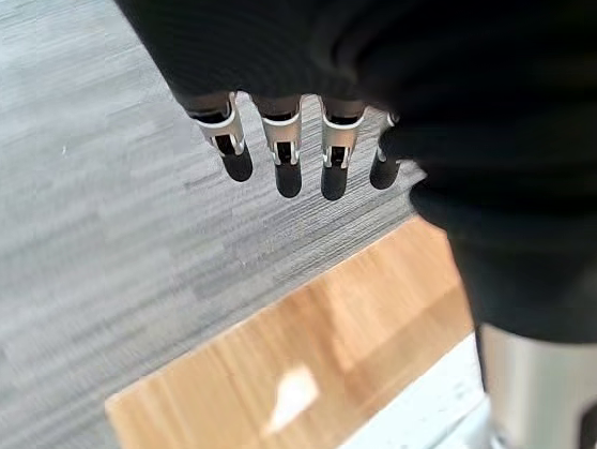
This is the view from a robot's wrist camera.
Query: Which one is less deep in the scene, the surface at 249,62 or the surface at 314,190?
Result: the surface at 249,62
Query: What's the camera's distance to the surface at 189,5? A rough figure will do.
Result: 7 centimeters
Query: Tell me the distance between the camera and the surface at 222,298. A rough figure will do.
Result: 64 centimeters
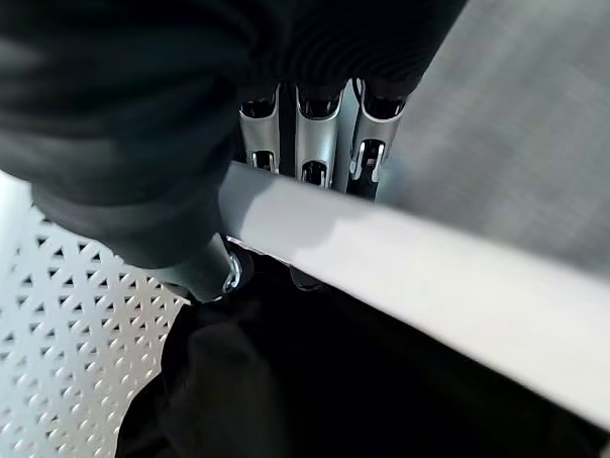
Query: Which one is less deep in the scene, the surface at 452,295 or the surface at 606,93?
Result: the surface at 452,295
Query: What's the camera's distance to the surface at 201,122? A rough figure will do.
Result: 6 centimeters
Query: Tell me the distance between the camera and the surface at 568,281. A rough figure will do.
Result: 8 centimeters
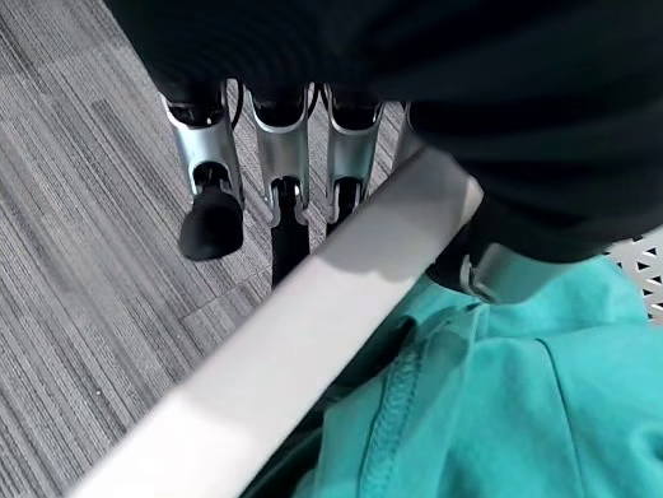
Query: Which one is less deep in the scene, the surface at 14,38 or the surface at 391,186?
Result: the surface at 391,186
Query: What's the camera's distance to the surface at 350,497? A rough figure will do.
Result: 10 centimeters
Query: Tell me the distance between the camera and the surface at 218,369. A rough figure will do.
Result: 8 centimeters
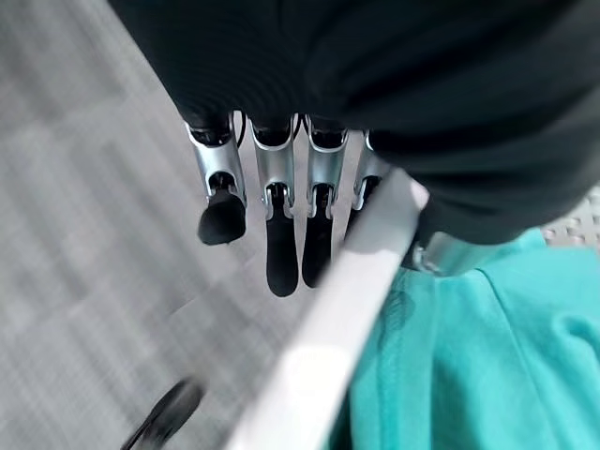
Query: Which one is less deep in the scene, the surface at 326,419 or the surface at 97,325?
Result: the surface at 326,419
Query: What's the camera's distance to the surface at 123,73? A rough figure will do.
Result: 77 centimeters
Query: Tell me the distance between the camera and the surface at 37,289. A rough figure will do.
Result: 58 centimeters
